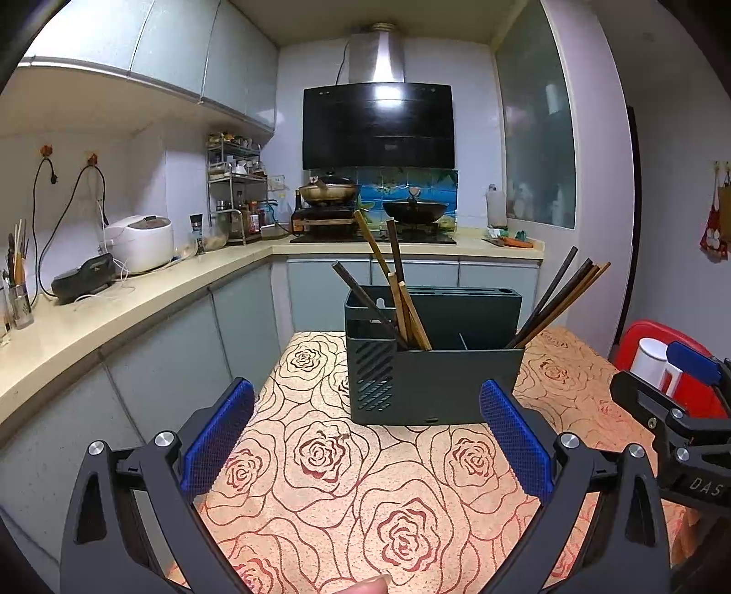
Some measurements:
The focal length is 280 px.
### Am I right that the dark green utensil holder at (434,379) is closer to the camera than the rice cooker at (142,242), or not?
yes

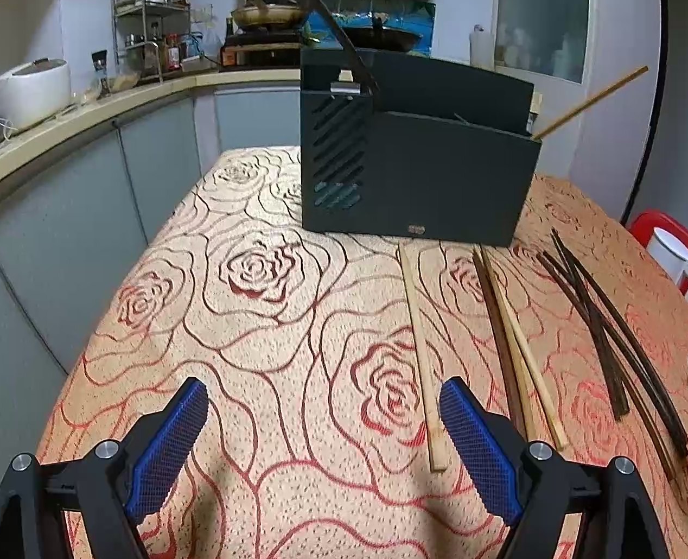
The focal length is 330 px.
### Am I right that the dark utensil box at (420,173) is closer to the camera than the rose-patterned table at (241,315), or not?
no

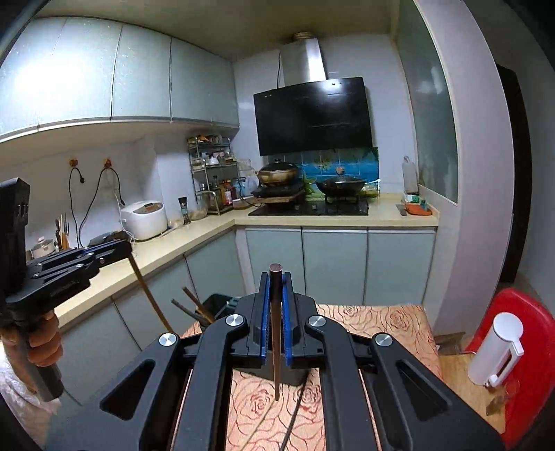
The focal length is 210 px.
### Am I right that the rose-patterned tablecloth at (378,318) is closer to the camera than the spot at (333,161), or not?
yes

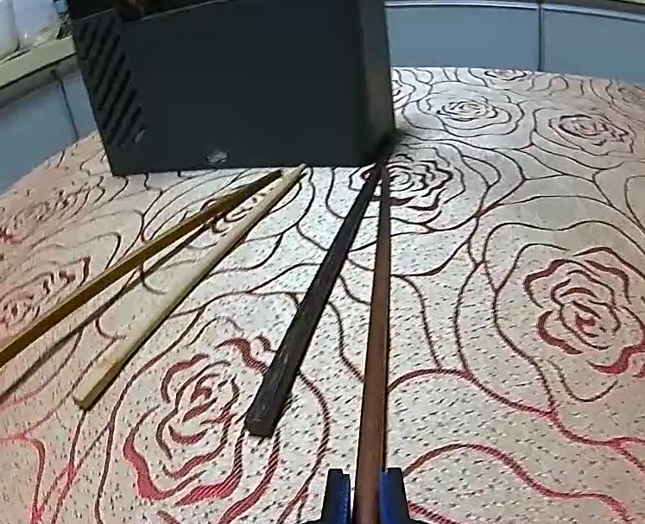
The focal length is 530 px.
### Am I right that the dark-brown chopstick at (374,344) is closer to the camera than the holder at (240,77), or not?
yes

